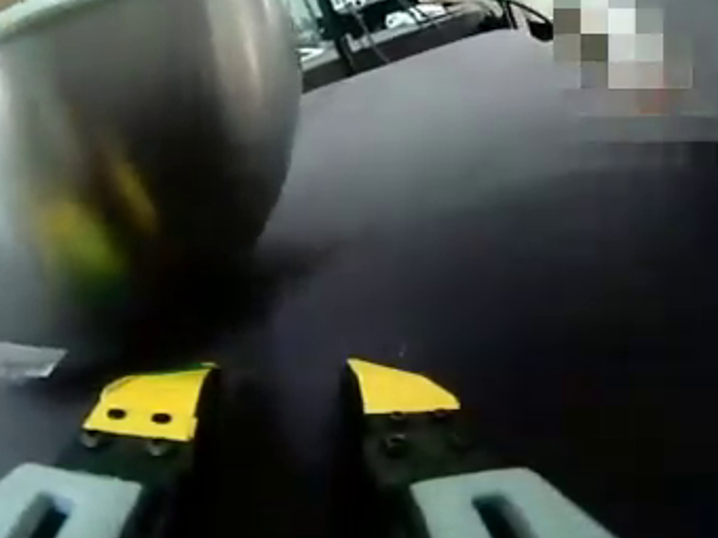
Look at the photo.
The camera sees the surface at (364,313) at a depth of 174 millimeters.
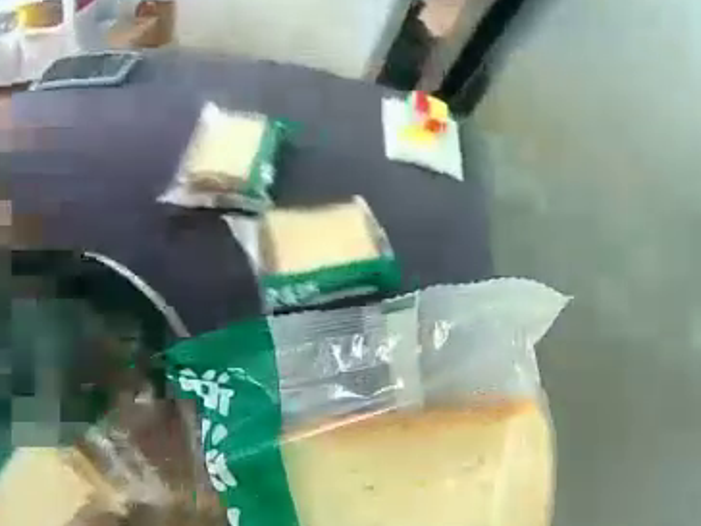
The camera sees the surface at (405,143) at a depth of 545 millimeters.
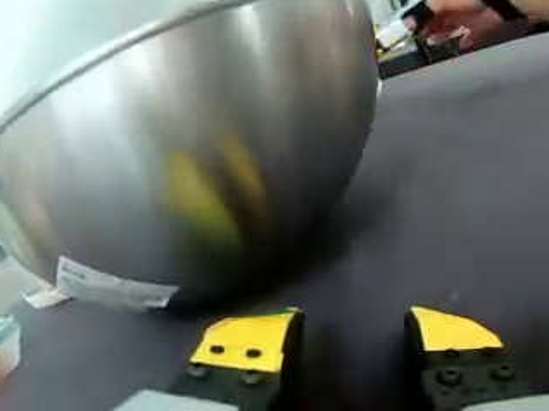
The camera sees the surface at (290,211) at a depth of 147 millimeters.
